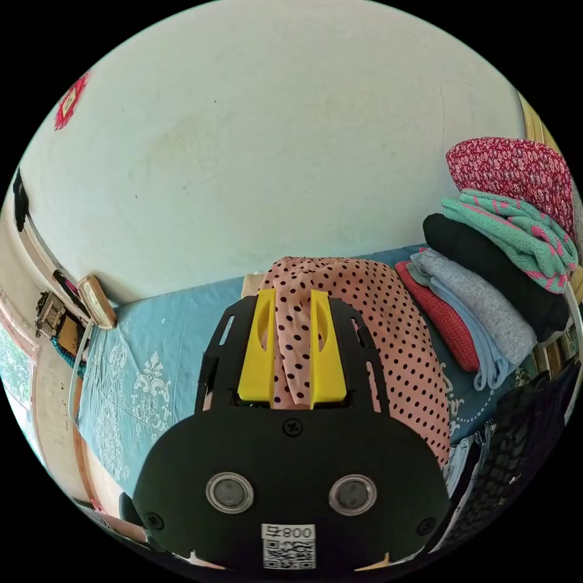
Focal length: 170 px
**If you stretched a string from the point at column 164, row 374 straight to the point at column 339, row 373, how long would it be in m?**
Roughly 0.676 metres.

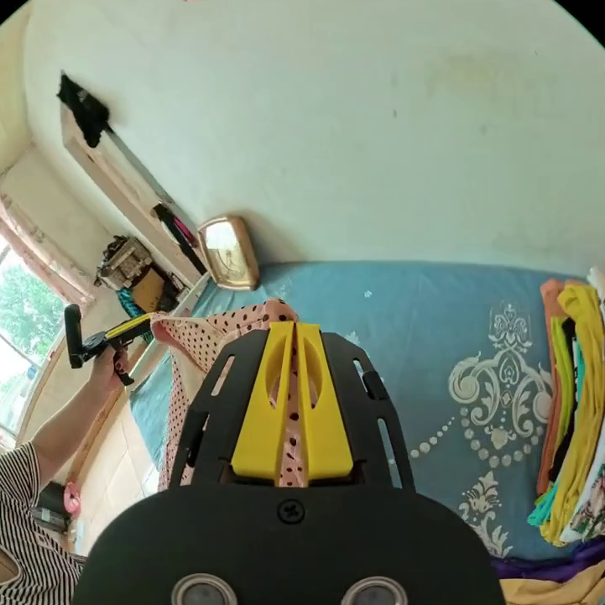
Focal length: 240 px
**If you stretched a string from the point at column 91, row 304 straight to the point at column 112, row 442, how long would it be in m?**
Roughly 1.640 metres.

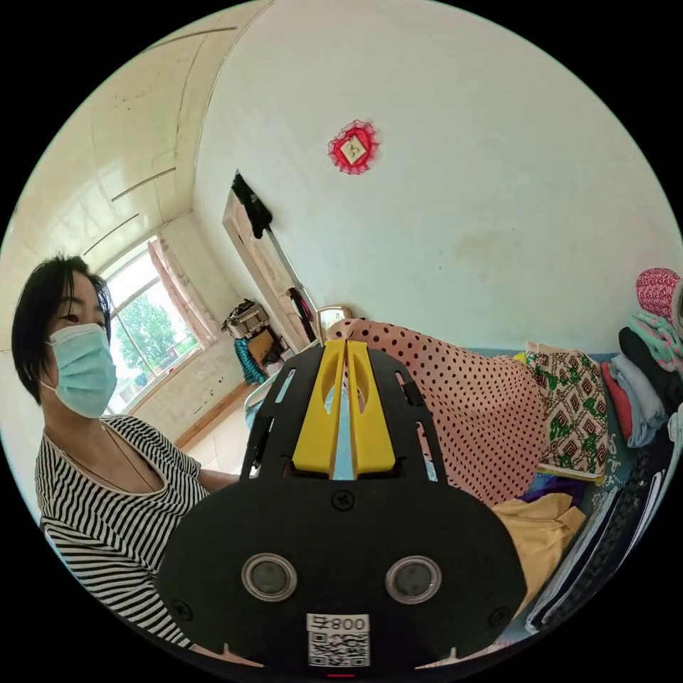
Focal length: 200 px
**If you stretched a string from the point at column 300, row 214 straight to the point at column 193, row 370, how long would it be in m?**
Roughly 2.832 metres.

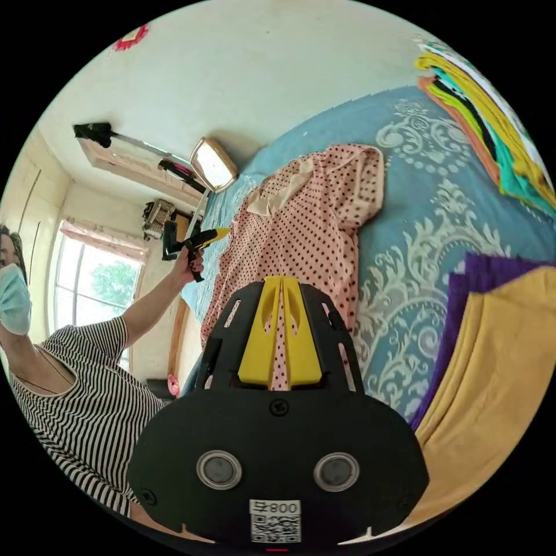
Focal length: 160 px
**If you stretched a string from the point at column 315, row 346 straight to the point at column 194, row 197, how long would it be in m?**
Roughly 2.178 metres.

